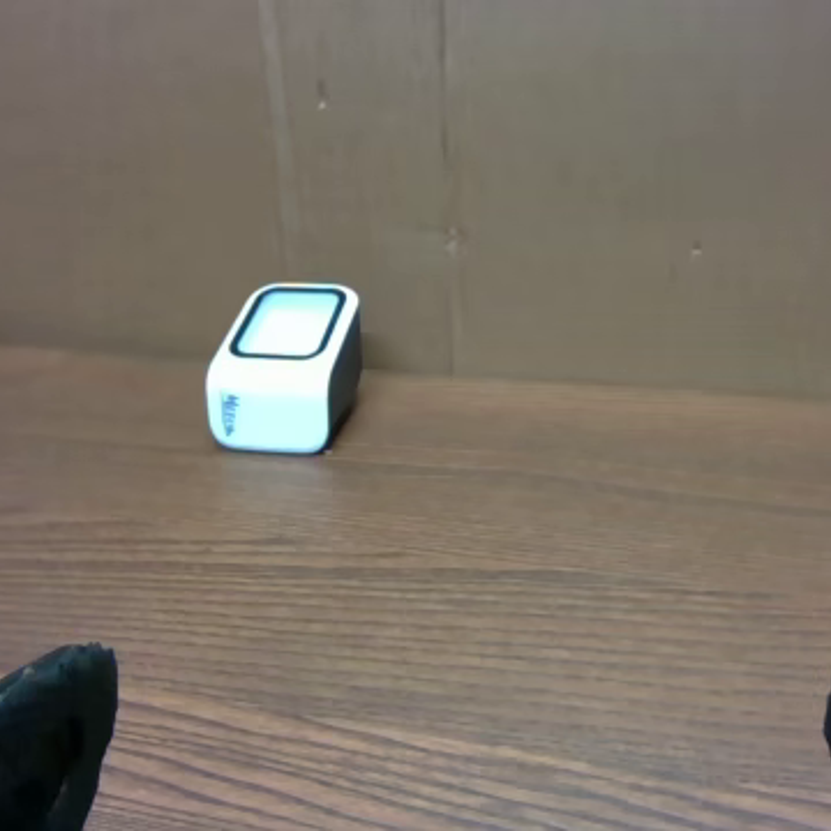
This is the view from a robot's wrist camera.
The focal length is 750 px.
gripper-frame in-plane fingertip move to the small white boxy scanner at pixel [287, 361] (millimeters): left: 132 / down: 113
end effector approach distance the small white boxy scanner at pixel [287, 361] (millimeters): 415
